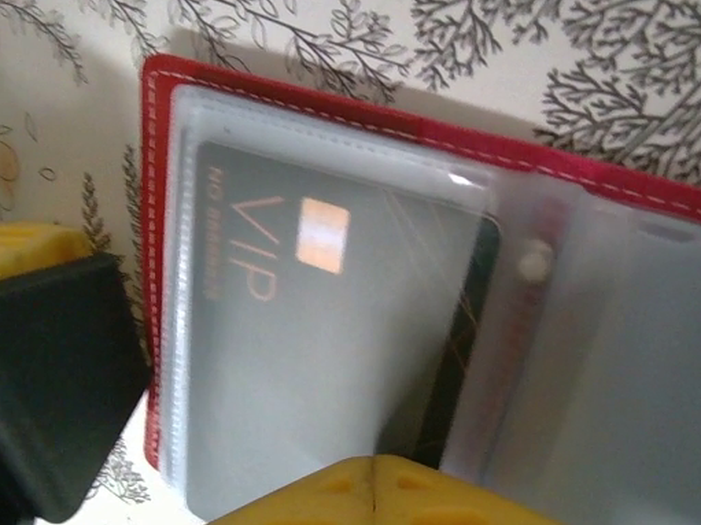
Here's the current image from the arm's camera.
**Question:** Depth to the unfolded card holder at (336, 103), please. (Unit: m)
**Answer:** 0.091

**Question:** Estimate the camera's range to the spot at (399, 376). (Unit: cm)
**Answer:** 9.6

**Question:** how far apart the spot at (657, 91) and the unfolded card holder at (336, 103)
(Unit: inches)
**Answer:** 1.9

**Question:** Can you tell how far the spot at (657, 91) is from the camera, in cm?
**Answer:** 6.8

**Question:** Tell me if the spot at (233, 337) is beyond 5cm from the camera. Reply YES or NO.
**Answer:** YES

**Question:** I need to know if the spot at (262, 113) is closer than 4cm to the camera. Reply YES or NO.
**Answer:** NO

